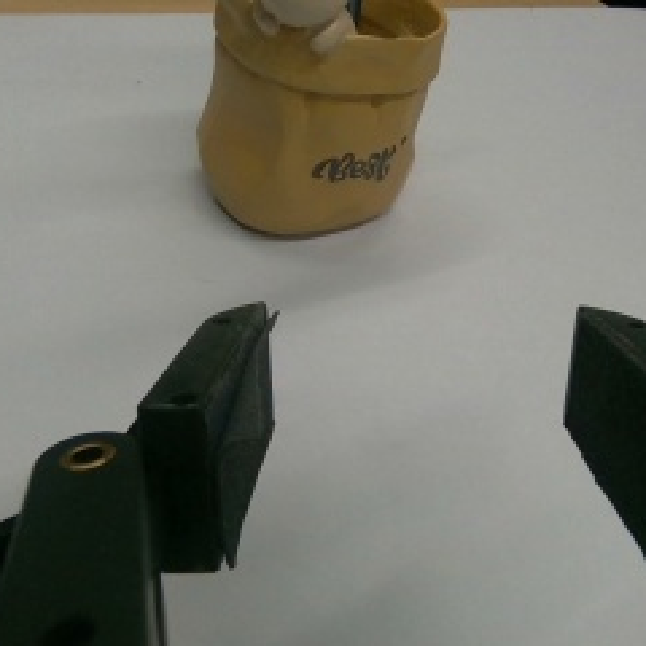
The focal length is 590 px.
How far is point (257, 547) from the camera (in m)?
0.144
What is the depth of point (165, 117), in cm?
26.6
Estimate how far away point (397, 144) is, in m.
0.218
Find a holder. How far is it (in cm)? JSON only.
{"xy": [324, 114], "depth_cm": 19.0}
